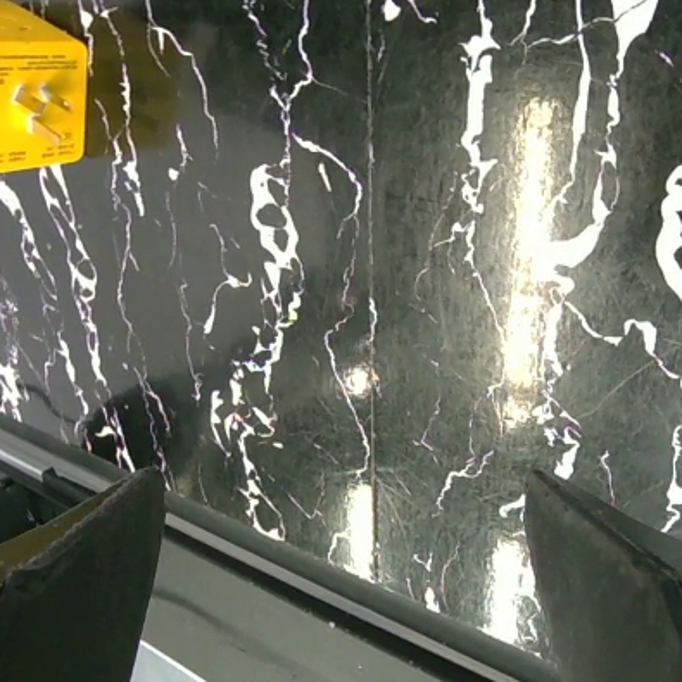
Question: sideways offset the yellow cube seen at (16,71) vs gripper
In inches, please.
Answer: Probably 5.8 inches to the left.

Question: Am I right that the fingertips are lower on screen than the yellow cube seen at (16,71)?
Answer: Yes.

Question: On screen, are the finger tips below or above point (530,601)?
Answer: The finger tips appear above point (530,601) in the camera image.

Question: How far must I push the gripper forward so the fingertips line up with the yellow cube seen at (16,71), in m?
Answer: Something like 0.222 meters.

